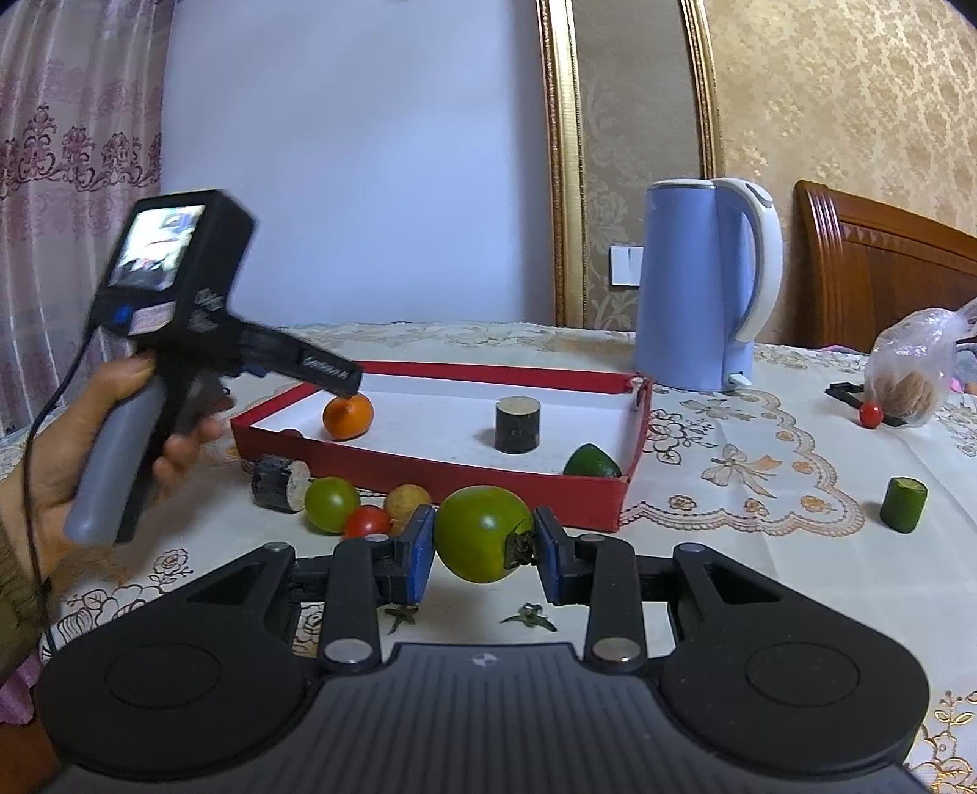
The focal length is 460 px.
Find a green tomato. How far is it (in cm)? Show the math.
Location: (476, 519)
Opposite edges: (459, 576), (499, 487)
Apparent size = √((499 − 459)² + (576 − 487)²) = 98 px
Real size ≈ 3.0 cm
Depth = focal length × real size / apparent size = 460 × 3.0 / 98 = 14.1 cm
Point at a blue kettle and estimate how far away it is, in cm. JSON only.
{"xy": [714, 244], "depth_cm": 41.3}
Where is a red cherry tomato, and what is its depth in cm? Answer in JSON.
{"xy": [367, 519], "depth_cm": 24.0}
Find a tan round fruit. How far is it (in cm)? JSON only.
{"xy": [402, 497], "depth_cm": 25.4}
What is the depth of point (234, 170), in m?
1.081
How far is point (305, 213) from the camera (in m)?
1.107
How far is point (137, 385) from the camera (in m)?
0.165
